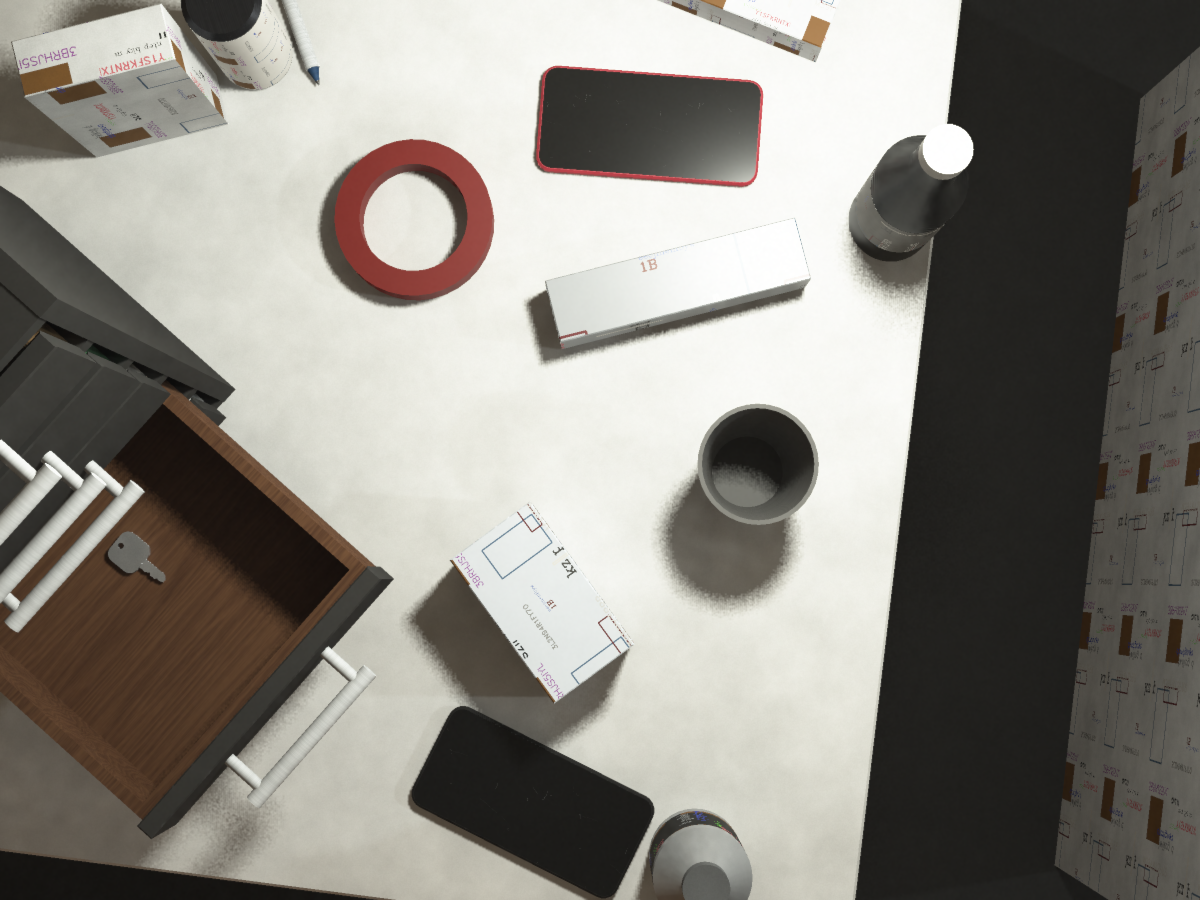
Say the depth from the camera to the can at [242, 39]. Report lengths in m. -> 1.27
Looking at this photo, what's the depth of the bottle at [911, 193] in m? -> 1.21
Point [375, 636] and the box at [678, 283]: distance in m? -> 0.33
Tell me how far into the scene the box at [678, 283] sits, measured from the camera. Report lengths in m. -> 1.34
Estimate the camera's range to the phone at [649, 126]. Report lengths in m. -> 1.38
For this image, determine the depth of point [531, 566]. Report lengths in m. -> 1.29
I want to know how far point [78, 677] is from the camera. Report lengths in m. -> 1.26
